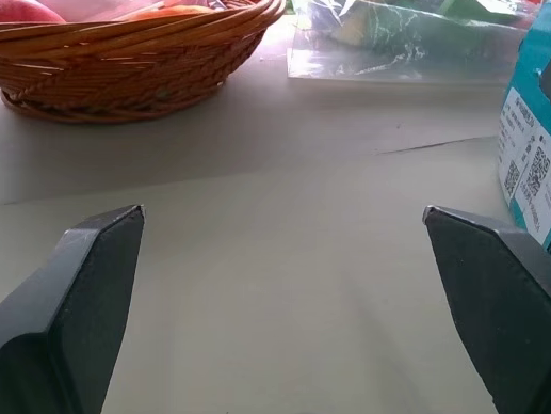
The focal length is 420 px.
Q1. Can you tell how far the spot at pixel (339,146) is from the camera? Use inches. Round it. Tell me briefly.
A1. In camera coordinates, the spot at pixel (339,146) has a depth of 10 inches.

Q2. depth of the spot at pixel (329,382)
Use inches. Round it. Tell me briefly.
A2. The camera is separated from the spot at pixel (329,382) by 5 inches.

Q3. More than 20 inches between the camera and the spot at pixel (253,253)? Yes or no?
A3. No

